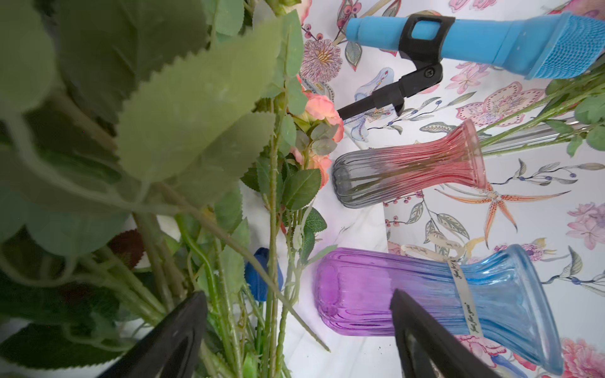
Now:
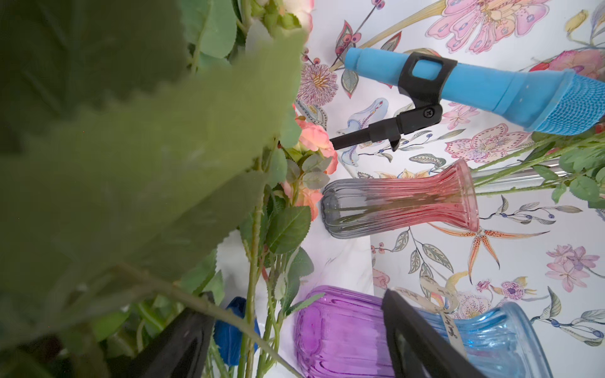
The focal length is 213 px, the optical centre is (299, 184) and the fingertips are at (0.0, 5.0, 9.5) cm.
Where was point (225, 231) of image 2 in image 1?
[247, 162]
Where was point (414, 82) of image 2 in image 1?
[414, 43]
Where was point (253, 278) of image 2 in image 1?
[273, 230]
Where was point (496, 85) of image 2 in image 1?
[493, 36]
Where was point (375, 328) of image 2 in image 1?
[388, 277]
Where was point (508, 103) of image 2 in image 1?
[506, 53]
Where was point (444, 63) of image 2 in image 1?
[442, 21]
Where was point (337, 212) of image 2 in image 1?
[348, 182]
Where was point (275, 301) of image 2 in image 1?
[294, 251]
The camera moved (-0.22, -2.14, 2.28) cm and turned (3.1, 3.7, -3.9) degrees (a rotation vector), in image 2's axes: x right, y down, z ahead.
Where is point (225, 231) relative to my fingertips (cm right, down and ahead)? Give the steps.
Match in image 1: (247, 162)
Lens distortion: small
With the camera's turn undone = (247, 162) rotated by (-3.1, -3.7, 3.9) degrees = (234, 169)
Disparity in y = 169 - 231 = -62 px
Pixels from centre = 169 - 184 = -15 px
Depth = (focal length * move down - pixels from centre * move ahead) / disparity = (213 * (-2.14) - (-15) * 2.28) / (-62) = (-455.82 - (-34.2)) / (-62) = -421.62 / (-62) = 6.8 cm
Right of the camera = (x - centre x) * depth / focal length = (225 - 299) * 6.8 / 213 = -2.4 cm
Down from the camera = (y - centre y) * depth / focal length = (231 - 184) * 6.8 / 213 = 1.5 cm
Offset = (right, down, depth) - fingertips = (-2.4, 1.5, 6.8) - (0.0, 5.0, 9.5) = (-2.4, -3.5, -2.7) cm
Between the fingers? no
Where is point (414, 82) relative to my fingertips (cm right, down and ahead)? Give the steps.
Match in image 1: (414, 43)
Lens distortion: small
With the camera's turn undone = (414, 43) rotated by (-3.1, -3.7, 3.9) degrees = (402, 70)
Disparity in x = 402 - 414 = -12 px
Pixels from centre = 402 - 299 = 103 px
Depth = (focal length * move right - pixels from centre * move ahead) / disparity = (213 * (-0.22) - 103 * 2.28) / (-12) = (-46.86 - 234.84) / (-12) = -281.7 / (-12) = 23.5 cm
Right of the camera ≈ 12.8 cm
Down from the camera ≈ -10.6 cm
Offset = (right, down, depth) - fingertips = (12.8, -10.6, 23.5) - (0.0, 5.0, 9.5) = (12.8, -15.6, 14.0) cm
Between the fingers? no
